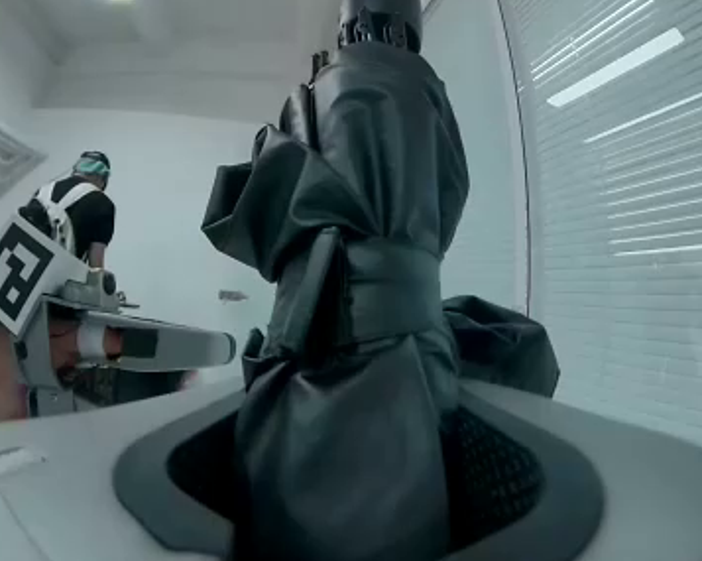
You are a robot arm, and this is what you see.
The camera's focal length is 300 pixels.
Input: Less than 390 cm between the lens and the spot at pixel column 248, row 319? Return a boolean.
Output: true
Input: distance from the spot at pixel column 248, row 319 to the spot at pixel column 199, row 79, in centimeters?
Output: 233.9
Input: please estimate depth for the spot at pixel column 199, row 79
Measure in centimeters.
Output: 233.3
